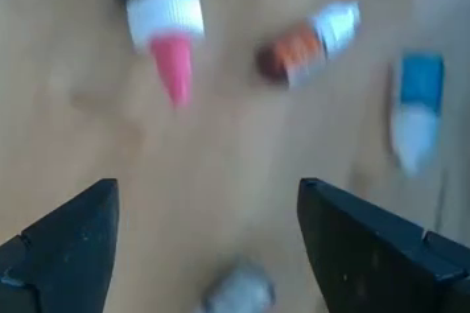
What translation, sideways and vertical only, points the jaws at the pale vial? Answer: Right 0.005 m and down 0.058 m
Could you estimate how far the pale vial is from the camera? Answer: Approx. 0.156 m
